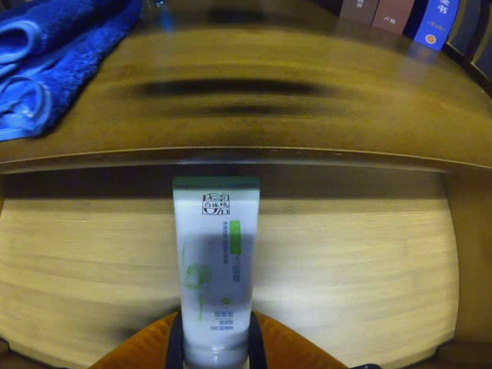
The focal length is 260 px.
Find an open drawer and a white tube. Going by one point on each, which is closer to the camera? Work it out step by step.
Open drawer: at (85, 271), depth ≈ 20.0 cm
White tube: at (215, 262), depth ≈ 10.7 cm
Comparison: 10.7 < 20.0
Closer to the camera: white tube
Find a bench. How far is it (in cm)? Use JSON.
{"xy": [260, 112], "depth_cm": 9.4}
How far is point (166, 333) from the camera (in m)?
0.111
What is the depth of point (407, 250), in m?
0.190
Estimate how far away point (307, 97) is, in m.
0.097
